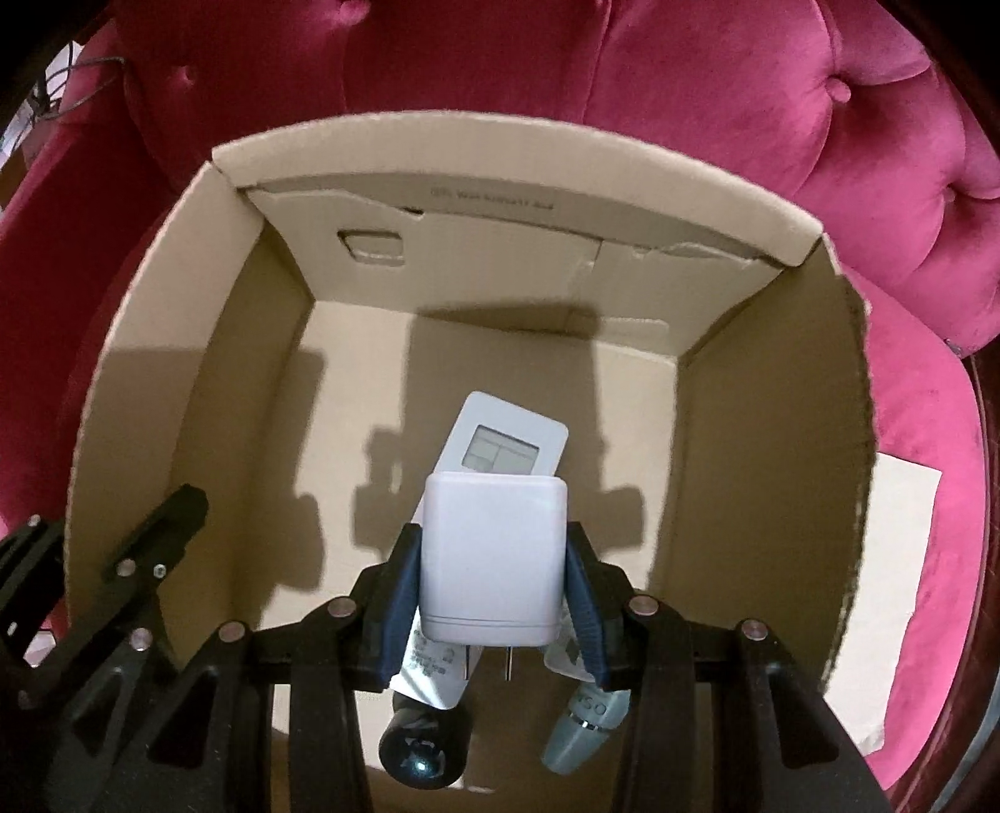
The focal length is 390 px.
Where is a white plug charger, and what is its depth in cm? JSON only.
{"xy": [494, 570], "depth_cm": 10.1}
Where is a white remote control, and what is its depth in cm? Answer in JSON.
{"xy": [510, 438], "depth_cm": 16.0}
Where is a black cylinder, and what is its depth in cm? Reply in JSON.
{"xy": [425, 751], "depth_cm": 11.1}
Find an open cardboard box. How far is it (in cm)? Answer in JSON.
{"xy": [188, 388], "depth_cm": 10.7}
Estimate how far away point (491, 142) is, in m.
0.085
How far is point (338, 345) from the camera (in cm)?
18.9
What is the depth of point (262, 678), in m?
0.061
